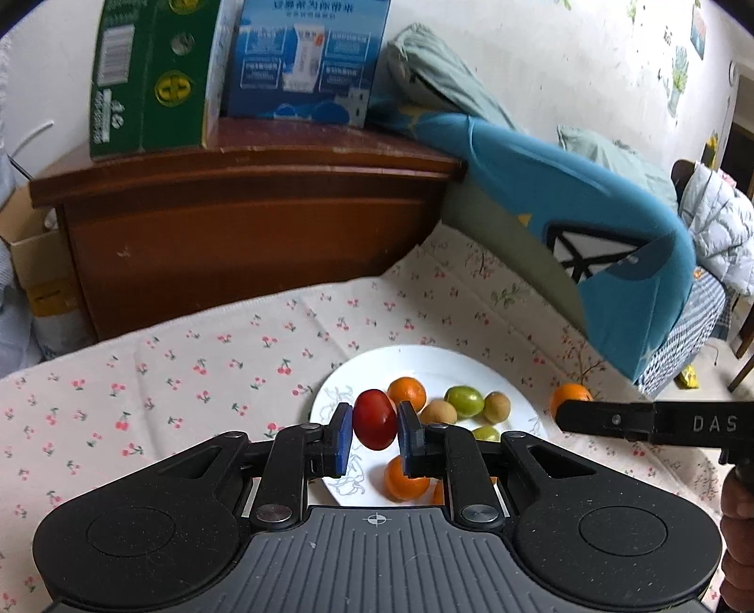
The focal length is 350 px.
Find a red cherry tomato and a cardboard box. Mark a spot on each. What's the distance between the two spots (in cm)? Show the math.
Red cherry tomato: pixel (375, 422), depth ≈ 14.1 cm
Cardboard box: pixel (305, 60), depth ≈ 42.8 cm
Gap across the image ≈ 46.8 cm
Depth gap = 42.8 - 14.1 = 28.7 cm
Distance = √(gap across the image² + depth gap²) = √(46.8² + 28.7²) = 54.9 cm
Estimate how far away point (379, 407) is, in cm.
14.6
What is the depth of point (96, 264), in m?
0.274
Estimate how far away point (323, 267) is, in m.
0.424
